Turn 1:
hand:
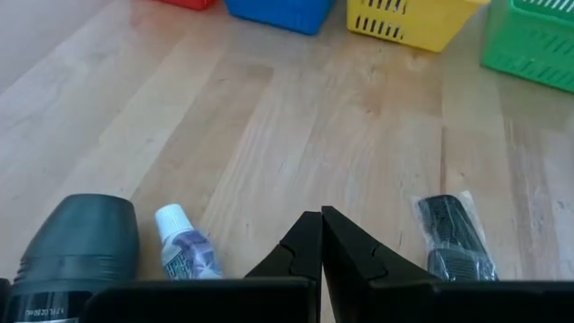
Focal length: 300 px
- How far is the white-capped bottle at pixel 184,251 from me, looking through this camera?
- That's 5.7 inches.
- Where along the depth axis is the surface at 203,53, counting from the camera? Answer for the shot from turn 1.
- It's 10.2 inches away.
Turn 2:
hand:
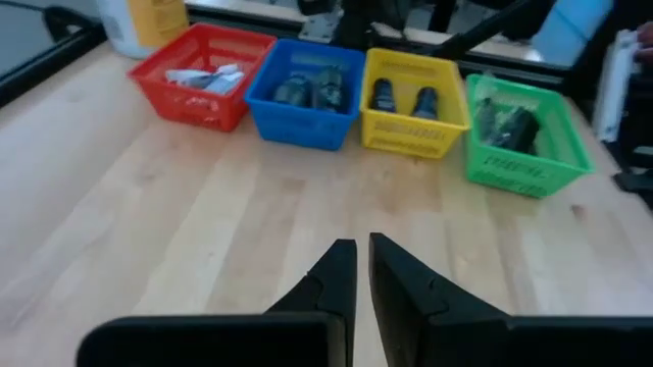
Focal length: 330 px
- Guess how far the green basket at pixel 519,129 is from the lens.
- Its depth is about 15.1 inches.
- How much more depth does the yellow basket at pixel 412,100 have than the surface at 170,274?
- It's 7.3 inches farther away.
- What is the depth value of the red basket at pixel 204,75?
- 15.6 inches, roughly.
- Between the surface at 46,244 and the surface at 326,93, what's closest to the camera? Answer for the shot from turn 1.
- The surface at 46,244 sits closer.
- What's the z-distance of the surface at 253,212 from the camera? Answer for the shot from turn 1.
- Close to 7.1 inches.
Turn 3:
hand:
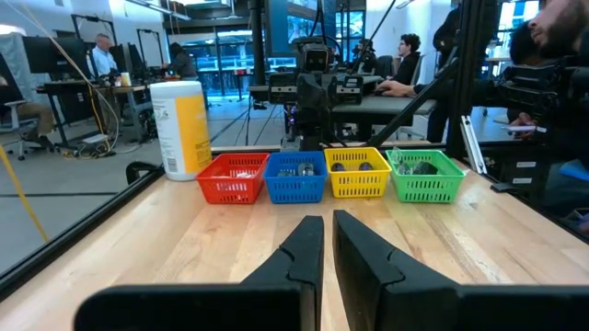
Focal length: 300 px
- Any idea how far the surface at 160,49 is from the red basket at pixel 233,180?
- They're about 169.0 inches apart.
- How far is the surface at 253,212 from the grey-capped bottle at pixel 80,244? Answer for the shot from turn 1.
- About 3.4 inches apart.
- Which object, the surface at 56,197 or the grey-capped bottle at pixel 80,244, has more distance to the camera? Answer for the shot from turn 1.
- The farther one is the surface at 56,197.
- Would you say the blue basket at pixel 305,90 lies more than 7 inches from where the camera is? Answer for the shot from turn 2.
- Yes
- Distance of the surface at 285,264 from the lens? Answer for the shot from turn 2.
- Its depth is about 10.5 inches.
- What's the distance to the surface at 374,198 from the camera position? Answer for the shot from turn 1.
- 7.3 inches from the camera.
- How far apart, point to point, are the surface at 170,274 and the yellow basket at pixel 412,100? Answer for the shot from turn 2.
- Best guess: 13.8 inches.
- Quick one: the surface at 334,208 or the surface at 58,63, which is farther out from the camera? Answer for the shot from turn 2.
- The surface at 58,63 is deeper.
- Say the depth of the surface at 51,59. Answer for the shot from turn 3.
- It's 112.1 inches away.
